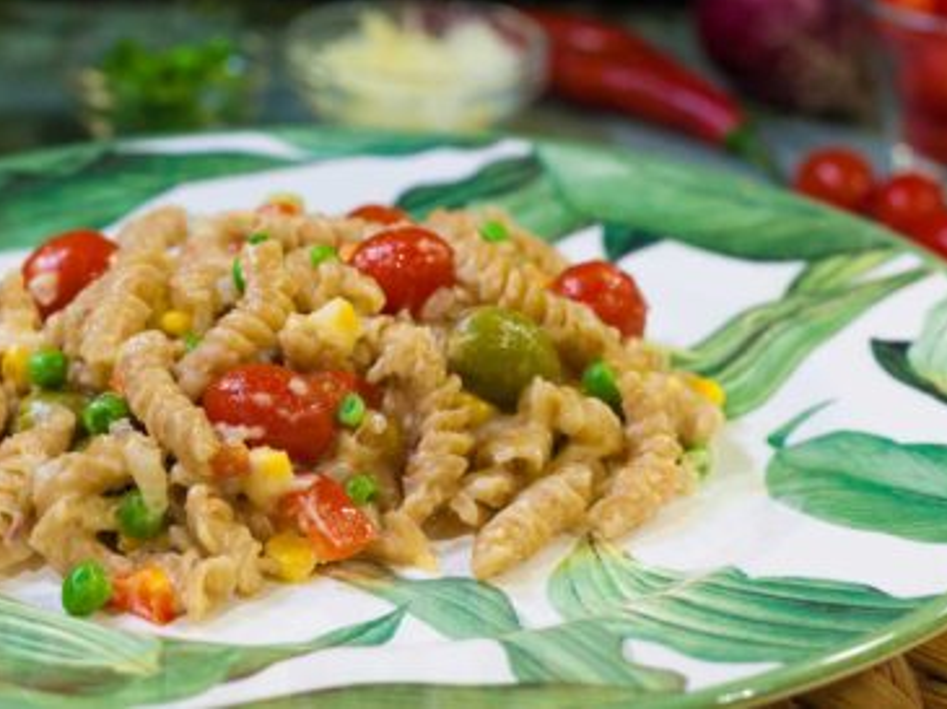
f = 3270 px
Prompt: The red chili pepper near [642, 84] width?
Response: 2.3 cm

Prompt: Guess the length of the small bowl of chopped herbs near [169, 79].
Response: 5.8 cm

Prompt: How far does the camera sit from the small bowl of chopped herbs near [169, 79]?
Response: 97.2 cm

